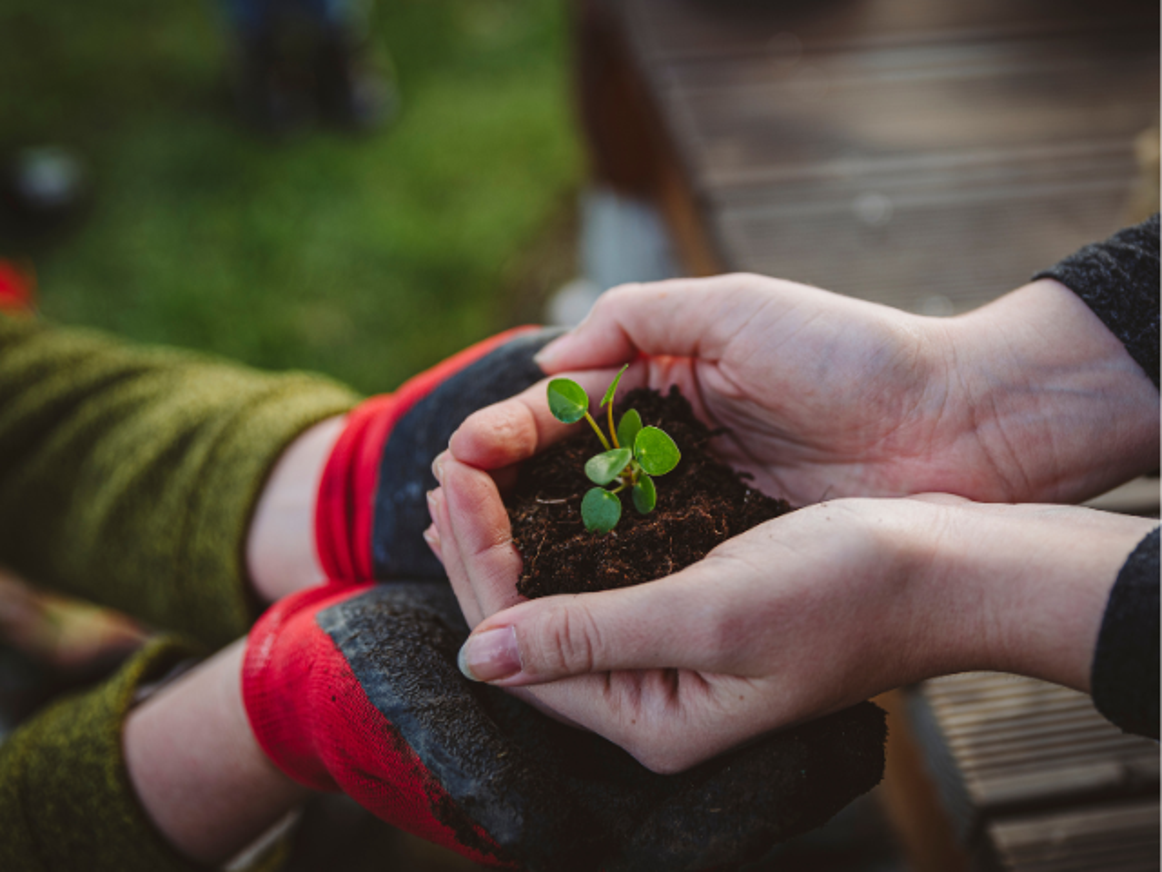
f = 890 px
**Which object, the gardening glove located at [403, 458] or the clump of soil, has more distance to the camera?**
The gardening glove

